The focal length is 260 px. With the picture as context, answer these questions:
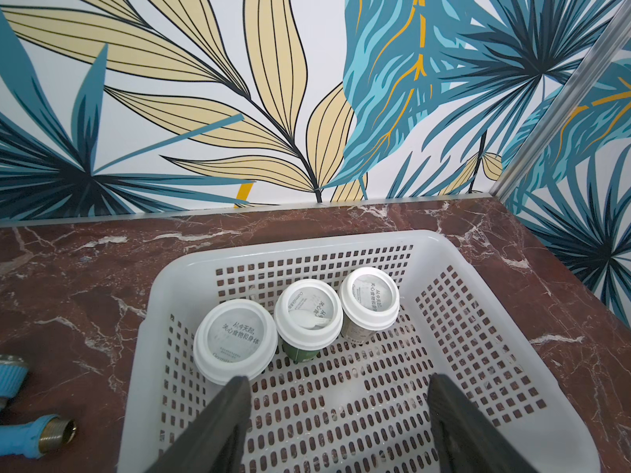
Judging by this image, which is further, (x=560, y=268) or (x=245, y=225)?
(x=560, y=268)

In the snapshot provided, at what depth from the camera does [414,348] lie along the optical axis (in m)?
0.350

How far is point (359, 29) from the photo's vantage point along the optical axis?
14.41 inches

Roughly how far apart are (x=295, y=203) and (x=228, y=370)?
354 mm

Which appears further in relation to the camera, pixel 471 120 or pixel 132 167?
pixel 471 120

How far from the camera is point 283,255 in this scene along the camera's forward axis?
0.974ft

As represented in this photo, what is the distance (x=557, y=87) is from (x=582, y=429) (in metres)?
0.637

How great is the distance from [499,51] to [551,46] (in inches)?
5.00

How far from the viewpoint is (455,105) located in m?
0.495

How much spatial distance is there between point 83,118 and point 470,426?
1.537ft

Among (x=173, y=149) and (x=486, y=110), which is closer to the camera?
(x=173, y=149)

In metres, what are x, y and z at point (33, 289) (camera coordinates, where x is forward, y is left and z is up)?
(0.335, 0.323, -0.057)

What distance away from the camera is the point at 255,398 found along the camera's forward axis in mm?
286

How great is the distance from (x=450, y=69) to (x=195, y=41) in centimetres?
39.9

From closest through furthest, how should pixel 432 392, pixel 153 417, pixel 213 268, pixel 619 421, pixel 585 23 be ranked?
pixel 432 392 < pixel 153 417 < pixel 213 268 < pixel 619 421 < pixel 585 23

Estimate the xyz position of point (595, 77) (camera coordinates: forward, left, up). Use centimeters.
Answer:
(50.0, -58.1, 31.0)

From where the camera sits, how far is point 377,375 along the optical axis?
320 millimetres

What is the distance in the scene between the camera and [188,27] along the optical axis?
0.319 meters

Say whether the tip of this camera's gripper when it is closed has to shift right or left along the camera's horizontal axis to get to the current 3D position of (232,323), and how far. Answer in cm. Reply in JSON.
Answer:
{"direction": "left", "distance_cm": 8.7}

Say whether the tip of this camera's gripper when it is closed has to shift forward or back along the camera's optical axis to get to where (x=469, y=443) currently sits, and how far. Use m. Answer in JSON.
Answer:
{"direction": "back", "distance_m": 0.031}

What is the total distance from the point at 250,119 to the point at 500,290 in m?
0.503

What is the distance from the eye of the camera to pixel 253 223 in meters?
0.460

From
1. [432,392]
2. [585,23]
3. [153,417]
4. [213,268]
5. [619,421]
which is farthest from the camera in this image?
[585,23]

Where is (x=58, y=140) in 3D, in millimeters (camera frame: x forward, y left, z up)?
(360, 319, 112)

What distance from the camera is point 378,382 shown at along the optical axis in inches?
12.34

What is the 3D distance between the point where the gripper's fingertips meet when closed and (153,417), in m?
0.161

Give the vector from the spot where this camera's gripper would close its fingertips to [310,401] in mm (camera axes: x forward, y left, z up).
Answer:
(198, 12, -119)
